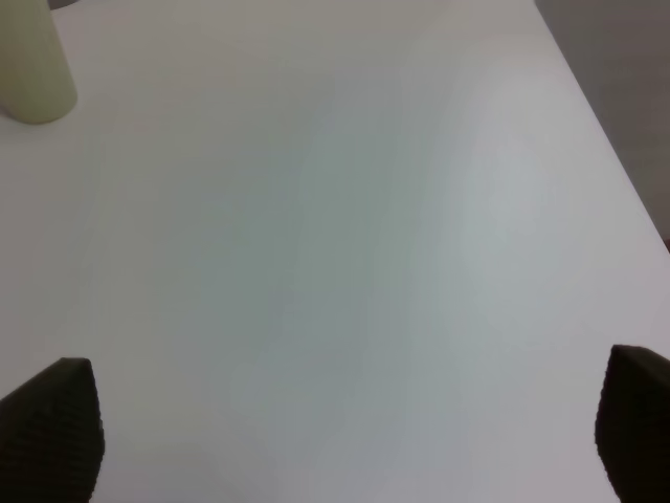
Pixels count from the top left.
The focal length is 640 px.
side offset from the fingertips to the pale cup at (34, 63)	21 cm left
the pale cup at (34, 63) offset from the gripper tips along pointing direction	39 cm
